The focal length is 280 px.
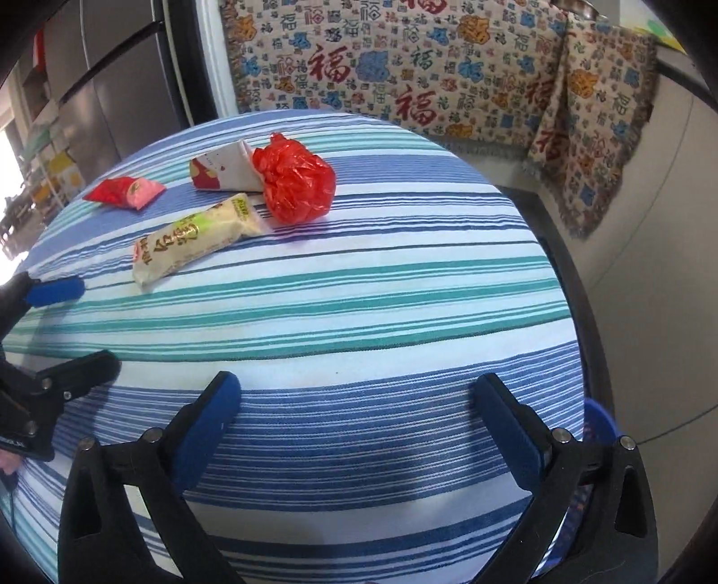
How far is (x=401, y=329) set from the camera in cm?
12.9

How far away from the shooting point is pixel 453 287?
143 mm

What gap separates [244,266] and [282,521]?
0.135 meters

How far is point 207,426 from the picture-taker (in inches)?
3.01

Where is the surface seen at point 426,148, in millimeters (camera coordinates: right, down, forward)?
(73, -153, 248)

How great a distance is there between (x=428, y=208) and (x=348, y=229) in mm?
62

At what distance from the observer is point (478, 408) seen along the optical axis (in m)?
0.103

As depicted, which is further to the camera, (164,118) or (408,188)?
(164,118)

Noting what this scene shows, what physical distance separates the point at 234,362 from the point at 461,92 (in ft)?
2.776

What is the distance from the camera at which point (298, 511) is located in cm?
8.2

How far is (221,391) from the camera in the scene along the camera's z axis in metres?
0.093

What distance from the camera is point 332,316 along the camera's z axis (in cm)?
13.4

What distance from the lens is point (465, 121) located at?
2.156ft

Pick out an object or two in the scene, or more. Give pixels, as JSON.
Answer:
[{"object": "blue bin", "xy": [599, 425]}, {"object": "grey fridge", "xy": [112, 76]}]

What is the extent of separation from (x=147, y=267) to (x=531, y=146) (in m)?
0.930

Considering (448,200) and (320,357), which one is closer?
(320,357)

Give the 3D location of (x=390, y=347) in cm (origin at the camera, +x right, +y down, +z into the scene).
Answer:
(1.6, 2.3, 12.4)

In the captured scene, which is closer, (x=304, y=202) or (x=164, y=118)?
(x=304, y=202)
